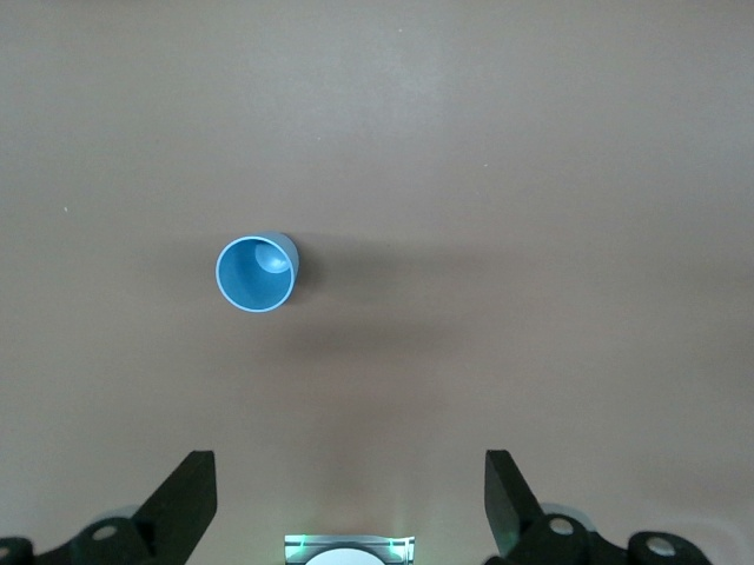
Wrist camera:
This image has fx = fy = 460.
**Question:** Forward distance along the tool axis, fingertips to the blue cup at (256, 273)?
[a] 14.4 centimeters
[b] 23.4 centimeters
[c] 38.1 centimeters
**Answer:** c

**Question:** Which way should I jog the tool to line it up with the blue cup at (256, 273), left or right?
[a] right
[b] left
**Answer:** b

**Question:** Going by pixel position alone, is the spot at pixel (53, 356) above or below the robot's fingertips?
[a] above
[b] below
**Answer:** a

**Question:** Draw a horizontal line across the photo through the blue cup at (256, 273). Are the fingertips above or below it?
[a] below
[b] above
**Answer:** a

